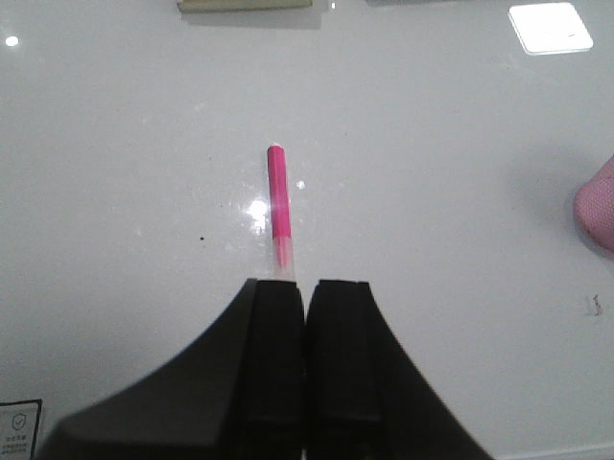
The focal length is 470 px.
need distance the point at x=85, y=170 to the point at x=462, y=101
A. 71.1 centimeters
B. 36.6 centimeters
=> B
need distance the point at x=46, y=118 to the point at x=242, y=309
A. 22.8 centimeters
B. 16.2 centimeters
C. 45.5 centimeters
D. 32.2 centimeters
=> C
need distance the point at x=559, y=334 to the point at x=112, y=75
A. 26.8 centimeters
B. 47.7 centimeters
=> B
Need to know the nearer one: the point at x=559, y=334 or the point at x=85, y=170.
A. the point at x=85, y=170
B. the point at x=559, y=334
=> B
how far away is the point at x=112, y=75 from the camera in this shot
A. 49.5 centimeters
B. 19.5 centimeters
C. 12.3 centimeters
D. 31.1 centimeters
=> A
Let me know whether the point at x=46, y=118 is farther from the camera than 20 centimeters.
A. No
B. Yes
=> B
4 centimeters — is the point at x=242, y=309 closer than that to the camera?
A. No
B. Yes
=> A
